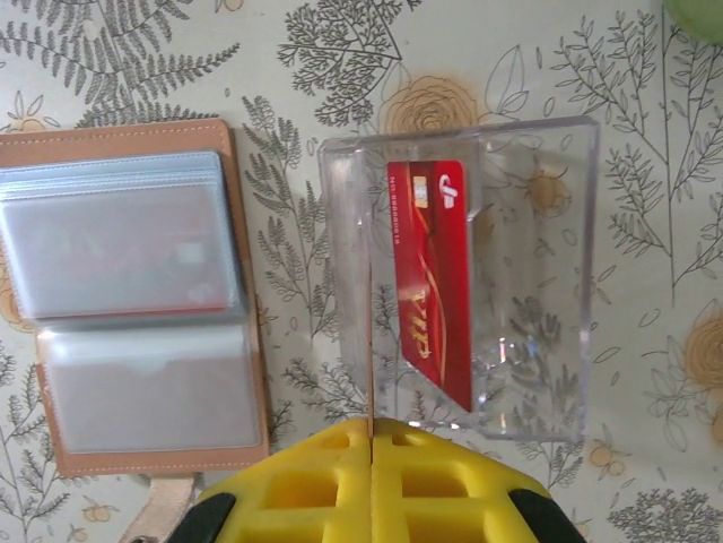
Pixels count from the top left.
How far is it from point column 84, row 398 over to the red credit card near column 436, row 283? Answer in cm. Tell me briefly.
approx 17.0cm

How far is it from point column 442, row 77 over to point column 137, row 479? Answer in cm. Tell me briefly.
approx 24.4cm

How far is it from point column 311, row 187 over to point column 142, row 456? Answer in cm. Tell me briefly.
approx 15.0cm

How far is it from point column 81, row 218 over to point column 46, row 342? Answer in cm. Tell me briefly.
approx 6.3cm

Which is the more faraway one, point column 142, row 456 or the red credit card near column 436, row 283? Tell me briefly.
Point column 142, row 456, I'd say.

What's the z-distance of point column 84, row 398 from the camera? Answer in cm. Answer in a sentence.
The depth is 20.1cm.

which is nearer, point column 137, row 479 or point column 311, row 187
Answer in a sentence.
It's point column 311, row 187.

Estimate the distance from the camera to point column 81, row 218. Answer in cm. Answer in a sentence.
Its depth is about 17.7cm.

